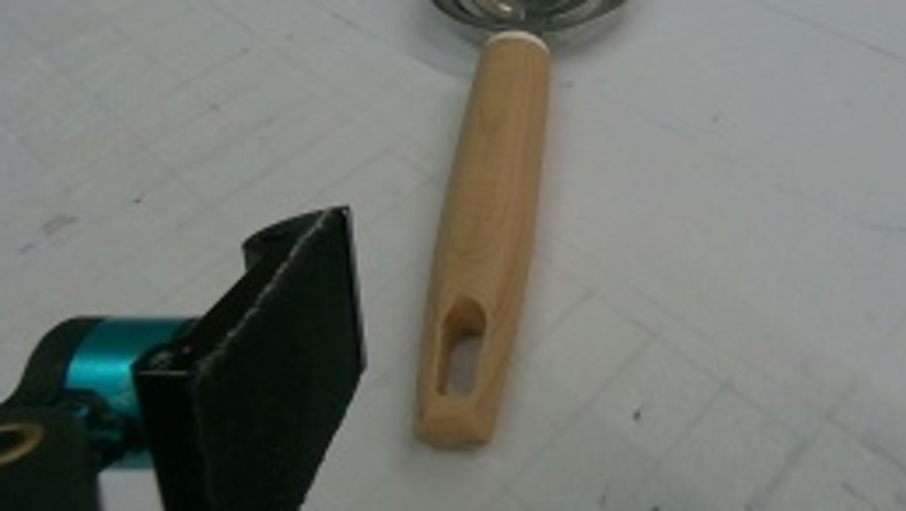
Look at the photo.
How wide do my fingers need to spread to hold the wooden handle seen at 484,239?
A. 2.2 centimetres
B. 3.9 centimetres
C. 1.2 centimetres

A

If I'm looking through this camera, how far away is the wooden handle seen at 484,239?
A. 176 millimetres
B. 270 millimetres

A

